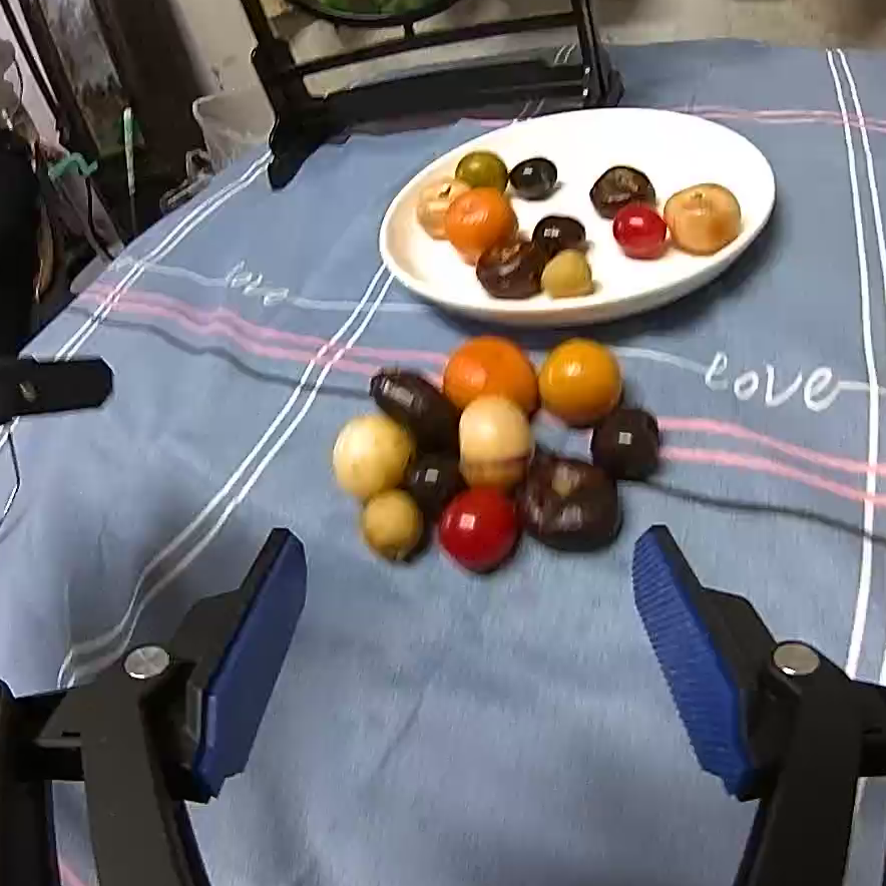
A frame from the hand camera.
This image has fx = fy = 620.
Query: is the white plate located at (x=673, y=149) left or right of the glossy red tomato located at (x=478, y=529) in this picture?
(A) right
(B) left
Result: A
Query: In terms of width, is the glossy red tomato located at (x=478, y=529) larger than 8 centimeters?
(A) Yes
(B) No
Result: B
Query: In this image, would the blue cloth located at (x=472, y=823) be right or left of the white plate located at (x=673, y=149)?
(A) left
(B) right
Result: A
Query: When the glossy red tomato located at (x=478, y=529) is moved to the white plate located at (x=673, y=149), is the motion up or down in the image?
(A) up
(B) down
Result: A
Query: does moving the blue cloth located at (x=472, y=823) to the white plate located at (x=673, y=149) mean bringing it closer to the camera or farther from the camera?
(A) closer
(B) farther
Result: B
